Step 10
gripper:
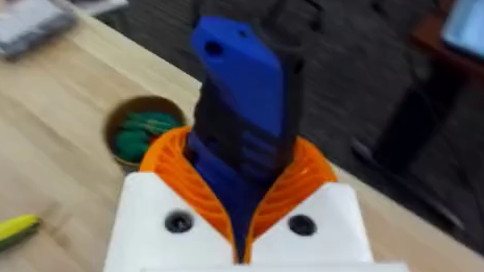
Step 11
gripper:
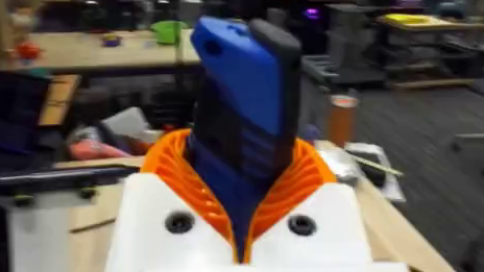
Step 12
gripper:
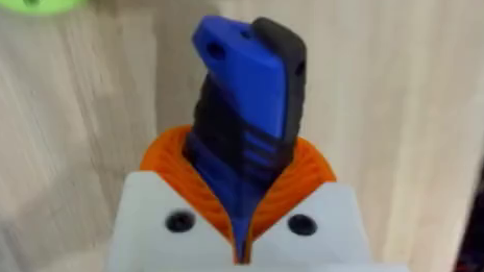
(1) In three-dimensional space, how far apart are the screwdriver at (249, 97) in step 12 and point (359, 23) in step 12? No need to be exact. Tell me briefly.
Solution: That's roughly 24 cm.
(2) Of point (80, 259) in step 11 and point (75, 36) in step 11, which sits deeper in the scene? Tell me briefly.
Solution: Point (75, 36) in step 11 is further away.
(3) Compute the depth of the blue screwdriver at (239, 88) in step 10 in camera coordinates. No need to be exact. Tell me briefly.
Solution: 15 cm or so.
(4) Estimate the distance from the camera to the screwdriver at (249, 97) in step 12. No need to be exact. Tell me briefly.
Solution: It's roughly 15 cm from the lens.
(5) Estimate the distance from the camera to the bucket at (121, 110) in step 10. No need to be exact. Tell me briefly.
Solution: 65 cm or so.
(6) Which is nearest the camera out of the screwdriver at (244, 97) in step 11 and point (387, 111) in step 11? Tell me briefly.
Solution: The screwdriver at (244, 97) in step 11 sits closer.
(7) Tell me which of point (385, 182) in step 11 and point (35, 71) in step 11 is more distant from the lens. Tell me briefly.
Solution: Point (35, 71) in step 11 is more distant.
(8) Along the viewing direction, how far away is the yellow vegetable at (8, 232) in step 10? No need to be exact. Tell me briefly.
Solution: It's 57 cm away.
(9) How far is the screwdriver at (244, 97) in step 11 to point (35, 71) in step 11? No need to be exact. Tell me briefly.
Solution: It's about 224 cm.
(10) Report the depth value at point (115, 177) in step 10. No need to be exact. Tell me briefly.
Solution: Roughly 67 cm.
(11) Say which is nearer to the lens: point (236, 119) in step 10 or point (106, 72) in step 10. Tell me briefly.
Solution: Point (236, 119) in step 10, I think.
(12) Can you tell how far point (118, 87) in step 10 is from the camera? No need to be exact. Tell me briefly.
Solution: Roughly 79 cm from the viewpoint.
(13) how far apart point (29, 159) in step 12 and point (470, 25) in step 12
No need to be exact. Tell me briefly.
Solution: They're about 44 cm apart.
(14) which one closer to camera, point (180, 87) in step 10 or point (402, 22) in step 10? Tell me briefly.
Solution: The closer one is point (180, 87) in step 10.
